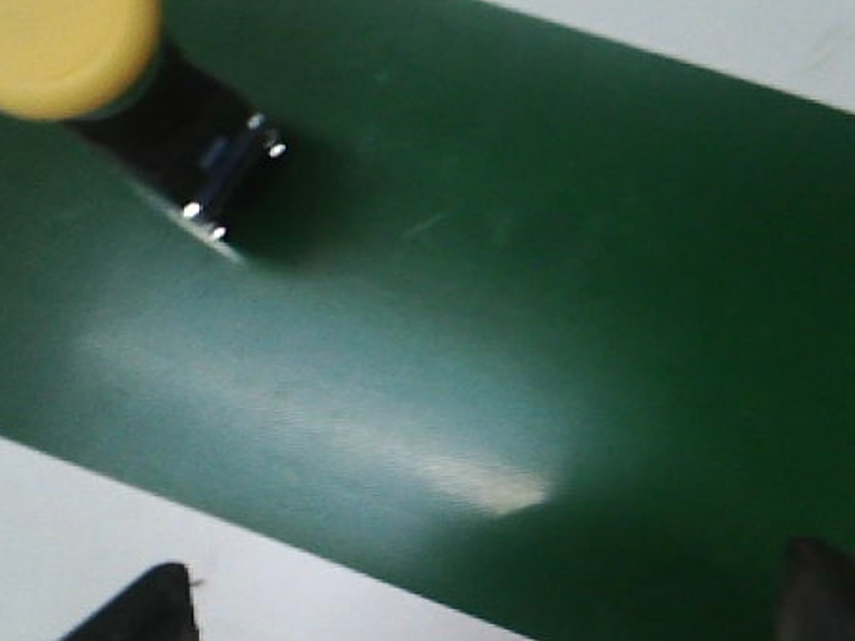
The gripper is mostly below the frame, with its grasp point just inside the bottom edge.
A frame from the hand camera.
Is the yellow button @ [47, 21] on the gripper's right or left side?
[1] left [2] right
[1] left
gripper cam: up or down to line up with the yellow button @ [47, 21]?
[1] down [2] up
[2] up
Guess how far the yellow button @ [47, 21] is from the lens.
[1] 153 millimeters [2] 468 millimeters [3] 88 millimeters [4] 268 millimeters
[1] 153 millimeters
